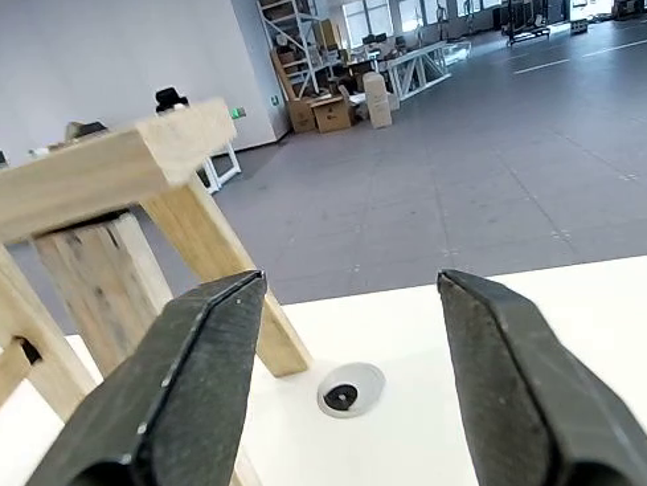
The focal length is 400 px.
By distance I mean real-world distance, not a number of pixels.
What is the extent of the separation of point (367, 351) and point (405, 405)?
0.08 meters

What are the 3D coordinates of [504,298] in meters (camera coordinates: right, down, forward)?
(0.033, 0.010, 0.071)

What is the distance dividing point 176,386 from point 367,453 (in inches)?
10.90

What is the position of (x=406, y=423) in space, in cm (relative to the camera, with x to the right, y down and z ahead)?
(6.6, 14.2, 30.7)

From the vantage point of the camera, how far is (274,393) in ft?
1.26

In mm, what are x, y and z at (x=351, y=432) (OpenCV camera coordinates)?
(22, 152, 316)

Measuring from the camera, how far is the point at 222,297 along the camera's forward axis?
79mm

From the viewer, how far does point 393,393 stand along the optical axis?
13.30 inches

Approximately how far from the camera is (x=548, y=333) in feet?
0.20

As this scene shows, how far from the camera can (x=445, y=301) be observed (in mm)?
92

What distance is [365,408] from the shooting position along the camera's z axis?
33.2 cm

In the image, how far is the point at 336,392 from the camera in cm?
36.0

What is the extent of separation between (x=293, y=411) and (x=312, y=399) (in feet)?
0.07

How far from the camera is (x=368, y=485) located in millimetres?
272

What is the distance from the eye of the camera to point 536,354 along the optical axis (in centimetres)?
5.9
